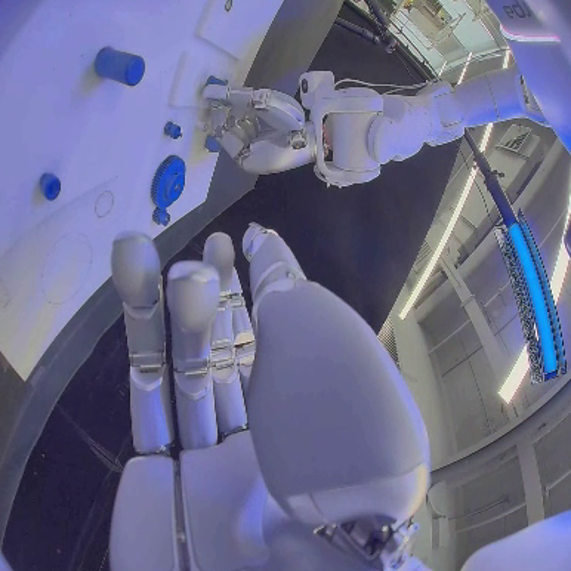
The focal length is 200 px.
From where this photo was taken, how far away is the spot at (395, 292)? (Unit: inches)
49.8
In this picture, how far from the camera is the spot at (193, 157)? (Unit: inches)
10.7
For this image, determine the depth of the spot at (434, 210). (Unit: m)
1.110
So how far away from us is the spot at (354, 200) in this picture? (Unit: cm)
110.3
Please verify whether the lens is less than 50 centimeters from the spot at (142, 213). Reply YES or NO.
YES
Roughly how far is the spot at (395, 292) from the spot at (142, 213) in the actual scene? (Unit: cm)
141.8
